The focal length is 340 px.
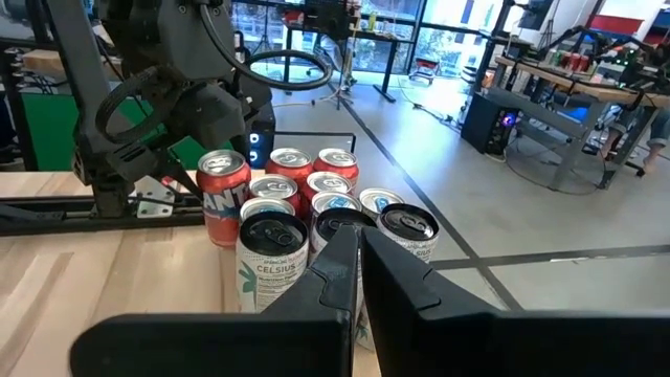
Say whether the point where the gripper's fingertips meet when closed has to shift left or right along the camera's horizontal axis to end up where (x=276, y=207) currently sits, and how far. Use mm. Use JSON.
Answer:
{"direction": "left", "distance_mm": 65}

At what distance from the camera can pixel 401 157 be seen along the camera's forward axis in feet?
9.824

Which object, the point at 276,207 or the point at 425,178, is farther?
the point at 425,178

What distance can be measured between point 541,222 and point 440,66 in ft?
10.401

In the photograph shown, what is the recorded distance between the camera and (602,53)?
9.173 feet

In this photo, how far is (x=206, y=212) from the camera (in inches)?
17.36

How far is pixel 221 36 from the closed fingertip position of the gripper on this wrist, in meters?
0.234

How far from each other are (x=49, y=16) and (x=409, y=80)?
4939mm

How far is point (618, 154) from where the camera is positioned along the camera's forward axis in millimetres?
2895

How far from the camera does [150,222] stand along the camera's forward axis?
54.1 cm

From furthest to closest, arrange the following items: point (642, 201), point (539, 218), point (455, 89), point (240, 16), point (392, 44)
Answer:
point (455, 89) > point (392, 44) > point (240, 16) > point (642, 201) > point (539, 218)

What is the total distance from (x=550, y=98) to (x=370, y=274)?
3894 millimetres

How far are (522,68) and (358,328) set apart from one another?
3.407 m

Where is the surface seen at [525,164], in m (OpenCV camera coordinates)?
(1.798, -0.186, 3.167)

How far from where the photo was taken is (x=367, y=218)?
0.302 meters

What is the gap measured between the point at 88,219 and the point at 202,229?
0.548 ft

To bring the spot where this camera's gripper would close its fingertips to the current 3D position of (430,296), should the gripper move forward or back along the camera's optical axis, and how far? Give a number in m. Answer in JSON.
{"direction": "back", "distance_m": 0.046}

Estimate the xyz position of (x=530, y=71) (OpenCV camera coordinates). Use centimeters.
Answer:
(173.5, -99.3, 296.7)

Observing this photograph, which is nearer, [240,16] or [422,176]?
[422,176]

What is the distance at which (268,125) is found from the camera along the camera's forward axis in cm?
189.2

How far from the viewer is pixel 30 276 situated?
17.08 inches

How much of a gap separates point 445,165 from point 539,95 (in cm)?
131.9

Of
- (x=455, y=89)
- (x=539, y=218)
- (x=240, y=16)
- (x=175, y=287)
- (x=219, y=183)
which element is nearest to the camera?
(x=219, y=183)

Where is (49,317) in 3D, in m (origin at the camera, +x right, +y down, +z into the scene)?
(-0.328, 0.154, 0.390)

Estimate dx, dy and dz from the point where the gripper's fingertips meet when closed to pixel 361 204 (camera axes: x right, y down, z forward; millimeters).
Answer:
(20, 2, 249)

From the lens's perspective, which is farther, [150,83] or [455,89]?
[455,89]

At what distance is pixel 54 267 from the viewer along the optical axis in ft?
1.482
